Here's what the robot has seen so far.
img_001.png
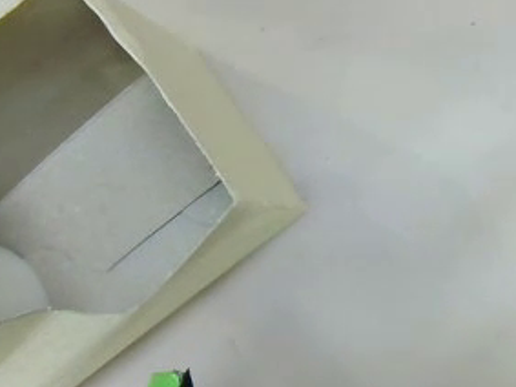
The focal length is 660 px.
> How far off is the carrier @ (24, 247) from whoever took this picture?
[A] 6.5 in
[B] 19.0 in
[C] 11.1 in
C
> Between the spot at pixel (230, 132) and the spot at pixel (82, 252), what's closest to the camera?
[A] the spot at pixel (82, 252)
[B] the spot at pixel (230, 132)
B
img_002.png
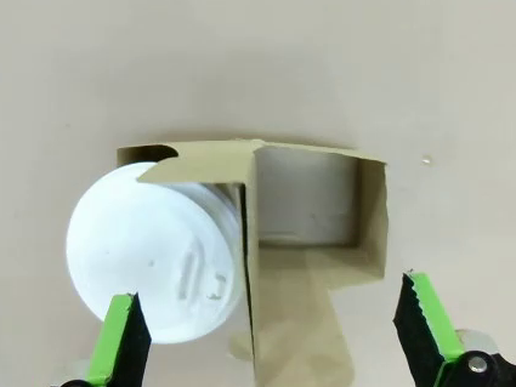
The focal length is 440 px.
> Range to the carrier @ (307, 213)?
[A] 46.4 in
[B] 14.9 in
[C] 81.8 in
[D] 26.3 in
B
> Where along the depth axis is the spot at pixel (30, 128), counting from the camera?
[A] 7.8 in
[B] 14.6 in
B
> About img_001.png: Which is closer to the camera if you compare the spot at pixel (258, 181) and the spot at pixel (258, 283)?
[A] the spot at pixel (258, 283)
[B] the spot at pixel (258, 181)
B
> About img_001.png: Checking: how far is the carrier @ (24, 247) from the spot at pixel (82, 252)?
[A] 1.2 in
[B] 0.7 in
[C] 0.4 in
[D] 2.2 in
A
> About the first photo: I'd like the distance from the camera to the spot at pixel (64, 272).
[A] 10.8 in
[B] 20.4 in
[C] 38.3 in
A
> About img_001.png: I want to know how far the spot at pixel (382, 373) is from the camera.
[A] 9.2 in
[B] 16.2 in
A
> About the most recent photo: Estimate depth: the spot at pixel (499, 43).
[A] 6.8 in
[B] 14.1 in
B
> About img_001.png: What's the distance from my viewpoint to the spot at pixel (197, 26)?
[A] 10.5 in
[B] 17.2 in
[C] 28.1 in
A
